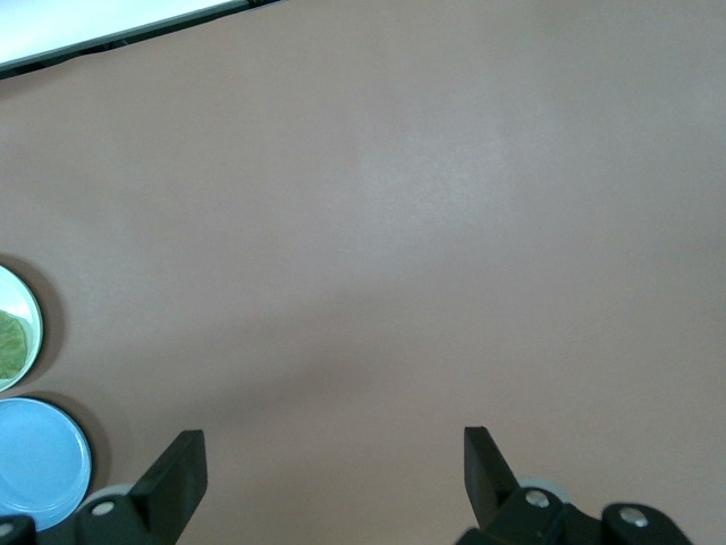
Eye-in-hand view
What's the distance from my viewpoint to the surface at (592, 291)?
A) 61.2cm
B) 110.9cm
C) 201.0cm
A) 61.2cm
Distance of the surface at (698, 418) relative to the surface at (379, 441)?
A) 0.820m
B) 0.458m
B) 0.458m
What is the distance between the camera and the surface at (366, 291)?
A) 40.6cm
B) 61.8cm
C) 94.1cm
B) 61.8cm
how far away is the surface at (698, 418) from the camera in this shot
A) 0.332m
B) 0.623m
B) 0.623m
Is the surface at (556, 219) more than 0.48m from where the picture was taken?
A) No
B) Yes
B) Yes
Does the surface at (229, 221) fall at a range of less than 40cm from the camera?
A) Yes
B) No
B) No
